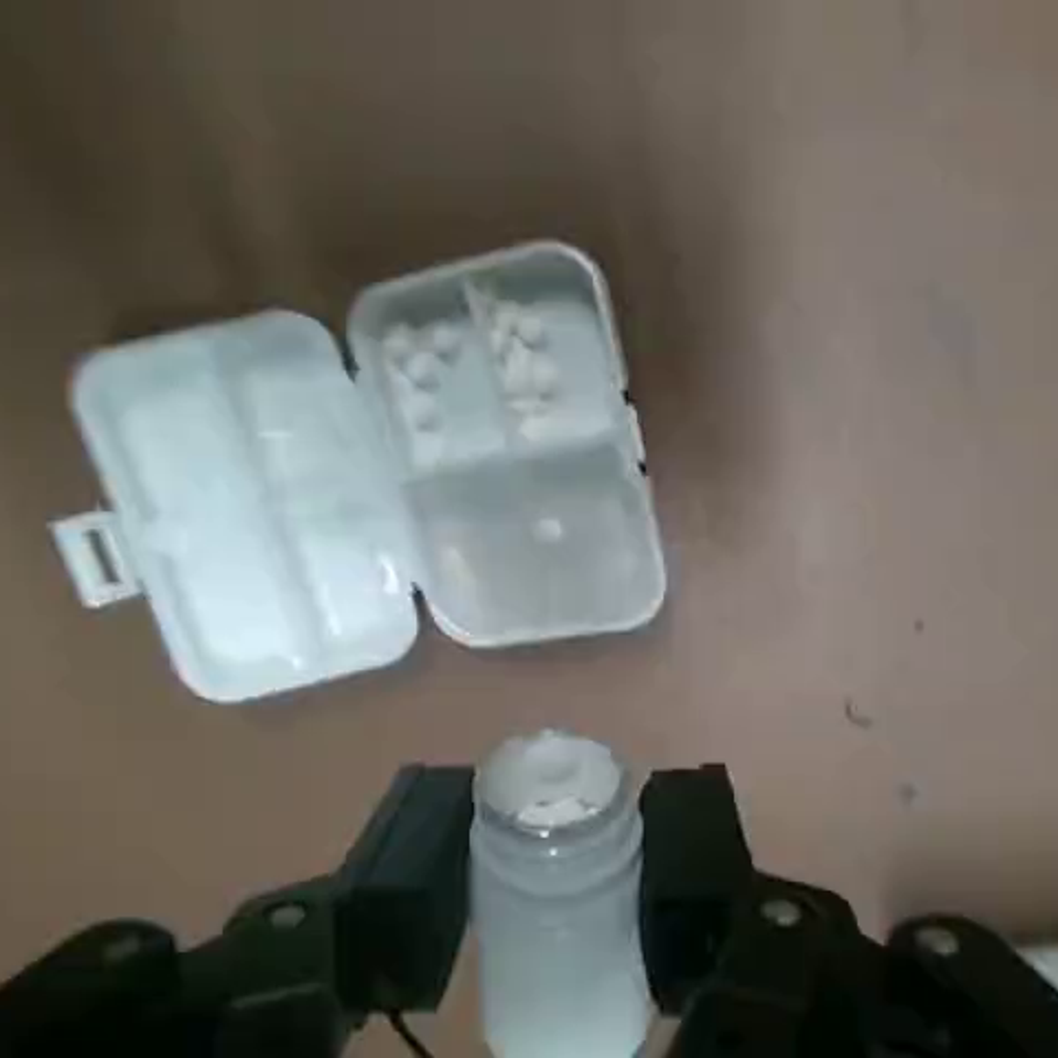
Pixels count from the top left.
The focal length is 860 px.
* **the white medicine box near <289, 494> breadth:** 10.4 cm
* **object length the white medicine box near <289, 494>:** 16.5 cm
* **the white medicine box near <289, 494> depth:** 25.5 cm
